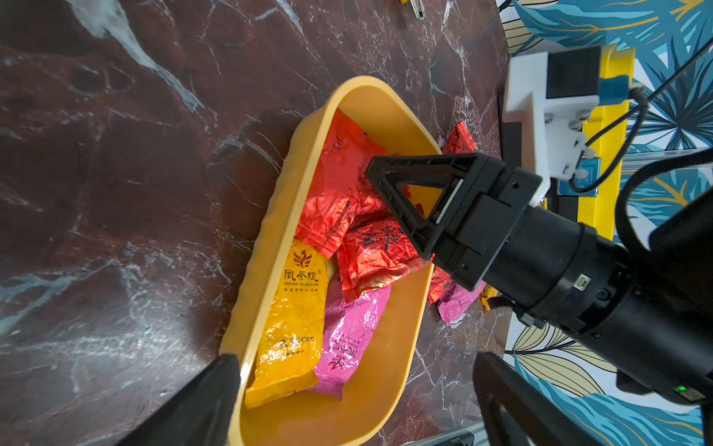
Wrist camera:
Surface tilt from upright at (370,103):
10 deg
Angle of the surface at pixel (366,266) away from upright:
56 deg
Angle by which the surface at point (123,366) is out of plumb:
90 deg
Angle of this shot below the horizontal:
46 deg
